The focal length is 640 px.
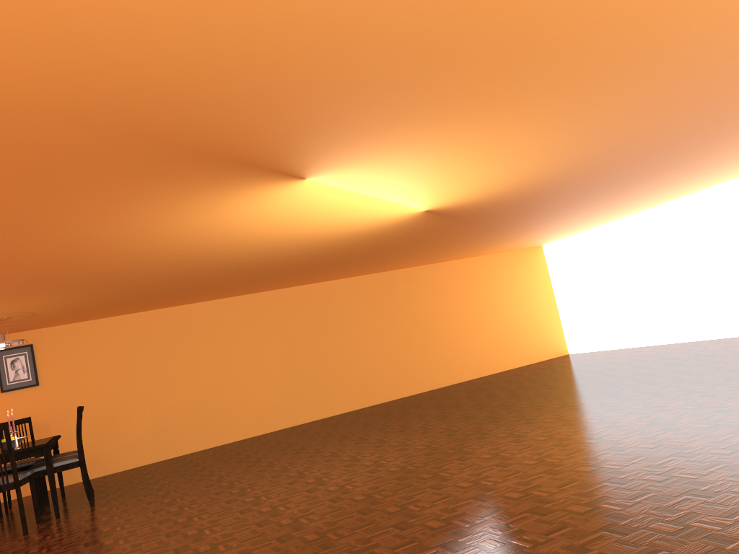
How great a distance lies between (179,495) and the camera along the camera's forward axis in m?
4.77

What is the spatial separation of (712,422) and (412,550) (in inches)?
78.1

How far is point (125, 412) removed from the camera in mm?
7198

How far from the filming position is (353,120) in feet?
8.68

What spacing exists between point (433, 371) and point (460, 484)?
5541 millimetres

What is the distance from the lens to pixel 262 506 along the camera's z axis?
3.77 metres

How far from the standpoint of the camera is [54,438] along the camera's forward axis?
5407mm

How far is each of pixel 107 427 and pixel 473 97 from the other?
604cm

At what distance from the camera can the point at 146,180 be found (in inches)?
112

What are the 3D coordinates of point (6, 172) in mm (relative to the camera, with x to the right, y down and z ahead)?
(-1359, -393, 2394)

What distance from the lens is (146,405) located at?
7297mm

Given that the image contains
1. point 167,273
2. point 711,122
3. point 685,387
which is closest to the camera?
point 711,122

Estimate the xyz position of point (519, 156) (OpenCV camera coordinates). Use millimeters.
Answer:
(909, -730, 3867)

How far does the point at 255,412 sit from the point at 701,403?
17.0ft

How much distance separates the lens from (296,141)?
9.03ft

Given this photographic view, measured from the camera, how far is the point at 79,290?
5187 millimetres

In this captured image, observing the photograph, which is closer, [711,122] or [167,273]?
[711,122]

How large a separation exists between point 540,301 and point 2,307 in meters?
7.21

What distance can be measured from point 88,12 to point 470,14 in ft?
3.54

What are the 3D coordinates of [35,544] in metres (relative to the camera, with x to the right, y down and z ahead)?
(-2.13, 1.71, 4.08)

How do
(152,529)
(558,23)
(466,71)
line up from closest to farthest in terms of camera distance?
(558,23)
(466,71)
(152,529)

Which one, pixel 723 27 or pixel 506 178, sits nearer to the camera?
pixel 723 27

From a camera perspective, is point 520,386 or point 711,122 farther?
point 520,386
